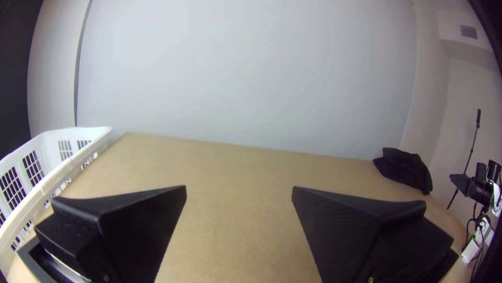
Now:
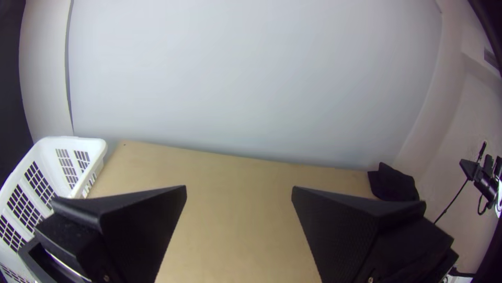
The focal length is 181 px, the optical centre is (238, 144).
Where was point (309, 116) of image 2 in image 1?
[305, 110]
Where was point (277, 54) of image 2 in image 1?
[269, 53]
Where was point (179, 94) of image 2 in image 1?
[182, 92]
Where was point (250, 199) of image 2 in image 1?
[258, 175]
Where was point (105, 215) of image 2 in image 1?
on the gripper
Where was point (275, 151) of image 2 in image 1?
[277, 149]
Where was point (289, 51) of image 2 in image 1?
[280, 50]
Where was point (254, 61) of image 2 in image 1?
[249, 60]
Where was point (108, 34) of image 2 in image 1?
[118, 39]
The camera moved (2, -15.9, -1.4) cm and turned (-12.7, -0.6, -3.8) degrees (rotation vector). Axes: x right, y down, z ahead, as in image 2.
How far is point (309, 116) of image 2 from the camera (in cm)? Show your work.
Match in image 1: (305, 110)
Lens distortion: small
Corrected for the turn = (305, 110) rotated by (12.7, 0.6, 3.8) degrees = (315, 71)
Disparity in y = 71 - 116 = -45 px
Pixels from centre = 71 - 144 = -73 px
Depth = (focal length * move down - pixels from centre * move ahead) / disparity = (181 * (-15.9) - (-73) * (-1.4)) / (-45) = (-2877.9 - 102.2) / (-45) = -2980.1 / (-45) = 66.2 cm
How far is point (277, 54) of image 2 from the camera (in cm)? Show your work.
Match in image 1: (269, 53)
Lens distortion: too large to triangulate
Estimated depth ≈ 52.3 cm
